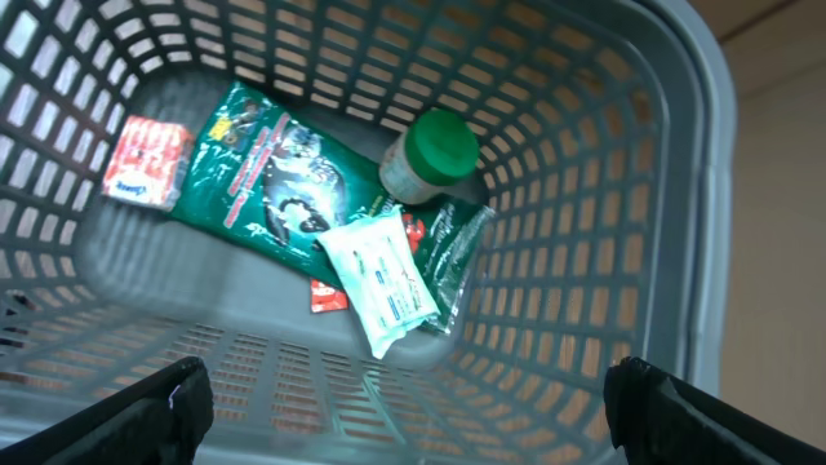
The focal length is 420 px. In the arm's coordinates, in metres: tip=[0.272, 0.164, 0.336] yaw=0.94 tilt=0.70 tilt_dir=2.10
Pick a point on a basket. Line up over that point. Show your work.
Basket: at (704, 194)
Spot straight below the gripper: (306, 324)
Gap right in the picture ≈ 0.193 m
Gap up in the picture ≈ 0.079 m
Picture right, in the arm's axes = (cos(yaw), sin(yaw)) = (cos(0.94), sin(0.94)) = (0.590, 0.808)
Picture up, in the arm's axes = (-sin(yaw), cos(yaw)) = (-0.808, 0.590)
Move = gap right × picture right + gap up × picture up = 0.193 × (0.590, 0.808) + 0.079 × (-0.808, 0.590) = (0.050, 0.203) m
New position = tip + move = (0.272, 0.164) + (0.050, 0.203) = (0.322, 0.367) m
Length of the move = √(0.050² + 0.203²) = 0.209 m
Lined up already (within 0.02 m)? 0.209 ≥ 0.02, so no
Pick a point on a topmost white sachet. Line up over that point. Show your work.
Topmost white sachet: at (381, 277)
Spot straight below the gripper: (306, 324)
Gap right in the picture ≈ 0.060 m
Gap up in the picture ≈ 0.043 m
Picture right, in the arm's axes = (cos(yaw), sin(yaw)) = (cos(0.94), sin(0.94)) = (0.590, 0.808)
Picture up, in the arm's axes = (-sin(yaw), cos(yaw)) = (-0.808, 0.590)
Move = gap right × picture right + gap up × picture up = 0.060 × (0.590, 0.808) + 0.043 × (-0.808, 0.590) = (0.001, 0.074) m
New position = tip + move = (0.272, 0.164) + (0.001, 0.074) = (0.273, 0.238) m
Length of the move = √(0.001² + 0.074²) = 0.074 m
Lined up already (within 0.02 m)? 0.074 ≥ 0.02, so no
